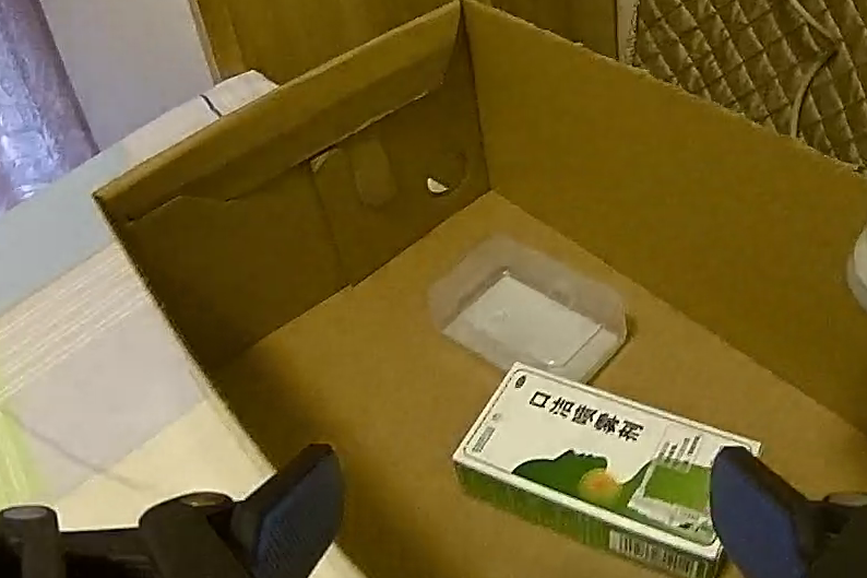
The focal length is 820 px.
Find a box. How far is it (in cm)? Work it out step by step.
Location: (608, 470)
Edge pixels: (578, 539), (624, 399)
Size in the image = sqrt((624 - 578)^2 + (539 - 399)^2) = 147 px
Actual size ≈ 5.9 cm
Distance = focal length * actual size / size in the image = 820 * 5.9 / 147 = 32.9 cm
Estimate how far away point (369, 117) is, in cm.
38.5
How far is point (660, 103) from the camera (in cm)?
32.6
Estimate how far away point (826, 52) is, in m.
0.679
